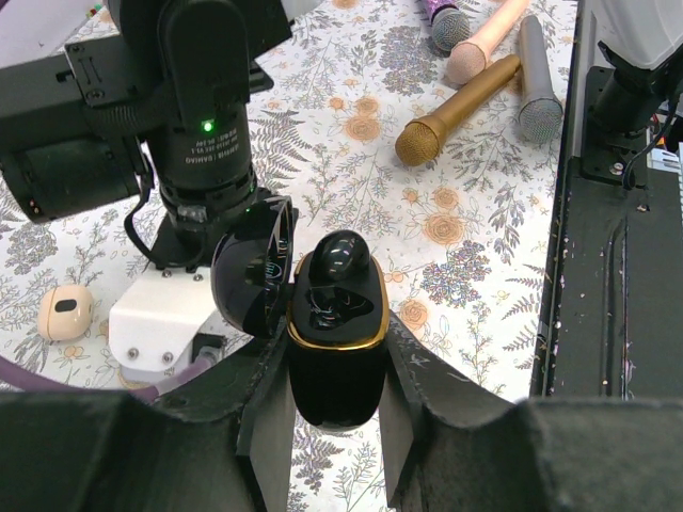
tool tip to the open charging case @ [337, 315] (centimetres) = 5
